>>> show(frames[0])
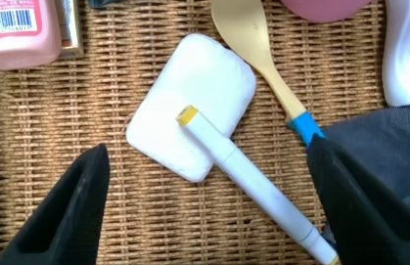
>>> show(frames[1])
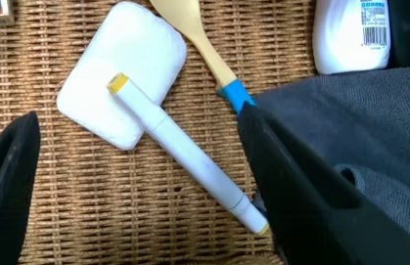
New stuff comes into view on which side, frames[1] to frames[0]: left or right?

Left.

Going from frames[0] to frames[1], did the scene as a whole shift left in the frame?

Yes.

